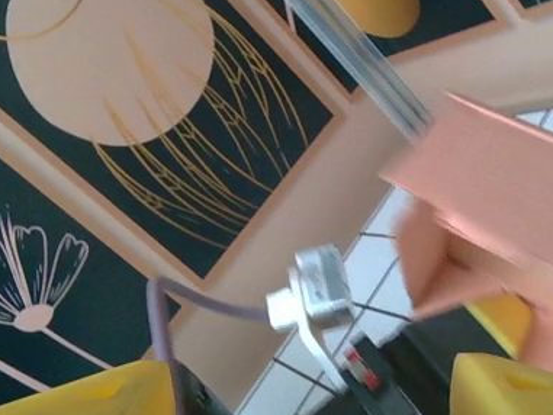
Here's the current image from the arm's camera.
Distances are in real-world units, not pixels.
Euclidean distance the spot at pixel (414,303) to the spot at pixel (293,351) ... 17.2 inches
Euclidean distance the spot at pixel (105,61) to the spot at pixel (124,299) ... 11.7 inches
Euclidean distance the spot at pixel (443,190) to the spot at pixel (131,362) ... 26.1 inches
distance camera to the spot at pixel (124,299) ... 28.5 inches
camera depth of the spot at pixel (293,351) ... 27.6 inches
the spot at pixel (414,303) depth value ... 11.3 inches
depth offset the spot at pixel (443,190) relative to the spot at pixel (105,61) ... -22.8 inches
